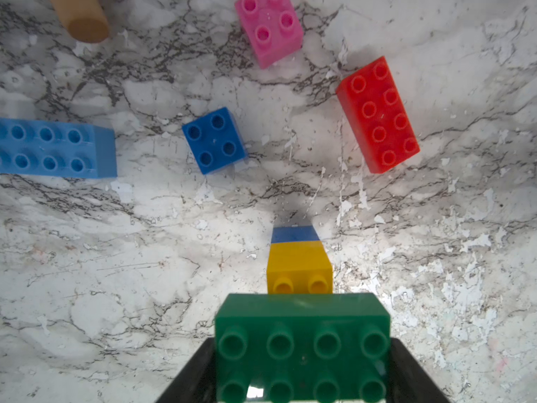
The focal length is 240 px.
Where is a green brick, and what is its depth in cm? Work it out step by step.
Position in the image: (304, 347)
Edges: (217, 350), (388, 349)
Size in pixels = √((388 − 217)² + (350 − 349)²) = 171 px
Real size ≈ 5.6 cm
Distance from the camera = focal length × real size / size in pixels = 240 × 5.6 / 171 = 7.9 cm
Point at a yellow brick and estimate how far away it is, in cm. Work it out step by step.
Position in the image: (299, 264)
Edges: (267, 267), (331, 267)
Size in pixels = 331 − 267 = 64 px
Real size ≈ 3.1 cm
Distance from the camera = focal length × real size / size in pixels = 240 × 3.1 / 64 = 11.6 cm
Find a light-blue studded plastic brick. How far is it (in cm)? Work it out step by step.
Position in the image: (64, 150)
Edges: (46, 175), (50, 122)
Size in pixels = √((50 − 46)² + (175 − 122)²) = 53 px
Real size ≈ 3.2 cm
Distance from the camera = focal length × real size / size in pixels = 240 × 3.2 / 53 = 14.5 cm
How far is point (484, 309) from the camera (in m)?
0.214
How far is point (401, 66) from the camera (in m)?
0.174
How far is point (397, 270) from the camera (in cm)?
20.1
